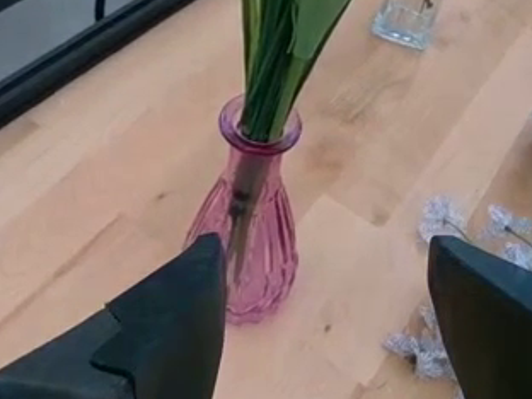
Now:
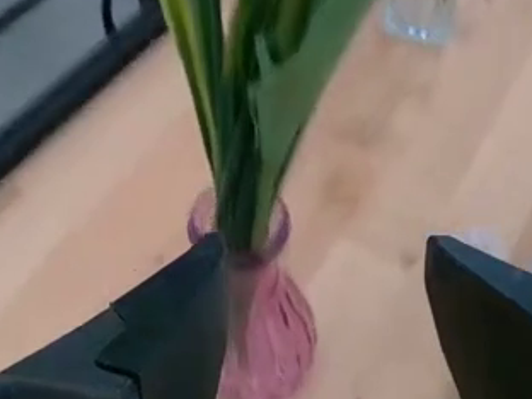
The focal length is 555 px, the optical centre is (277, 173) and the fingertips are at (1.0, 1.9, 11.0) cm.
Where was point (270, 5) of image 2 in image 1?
out of view
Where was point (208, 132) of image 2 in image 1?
[250, 40]
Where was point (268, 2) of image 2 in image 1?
out of view
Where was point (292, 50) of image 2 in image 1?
out of view
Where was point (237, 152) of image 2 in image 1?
[273, 55]
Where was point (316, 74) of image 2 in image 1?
out of view
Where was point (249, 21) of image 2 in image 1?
out of view
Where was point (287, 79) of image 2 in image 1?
out of view
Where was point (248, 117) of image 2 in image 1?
[289, 19]
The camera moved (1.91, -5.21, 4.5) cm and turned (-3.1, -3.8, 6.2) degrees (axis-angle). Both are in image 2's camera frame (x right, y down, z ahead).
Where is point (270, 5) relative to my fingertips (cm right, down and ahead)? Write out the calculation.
Same point in image 1: out of view, so can't triangulate
Depth by eye ≈ 12.2 cm
Right of the camera = (x - centre x) * depth / focal length = (270 - 277) * 12.2 / 555 = -0.2 cm
Down from the camera = (y - centre y) * depth / focal length = (5 - 173) * 12.2 / 555 = -3.7 cm
From the fingertips = (right, down, depth) - fingertips = (-0.2, -3.7, 12.2) - (1.0, 1.9, 11.0) = (-1.2, -5.6, 1.2) cm
If I closed now, would that point be between the fingertips? no
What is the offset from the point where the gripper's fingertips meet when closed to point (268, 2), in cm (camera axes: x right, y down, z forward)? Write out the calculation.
Same point in image 1: out of view, so can't triangulate
Depth by eye ≈ 12.1 cm
Right of the camera = (x - centre x) * depth / focal length = (268 - 277) * 12.1 / 555 = -0.2 cm
Down from the camera = (y - centre y) * depth / focal length = (2 - 173) * 12.1 / 555 = -3.7 cm
From the fingertips = (right, down, depth) - fingertips = (-0.2, -3.7, 12.1) - (1.0, 1.9, 11.0) = (-1.2, -5.6, 1.1) cm
If I closed now, would that point be between the fingertips? no
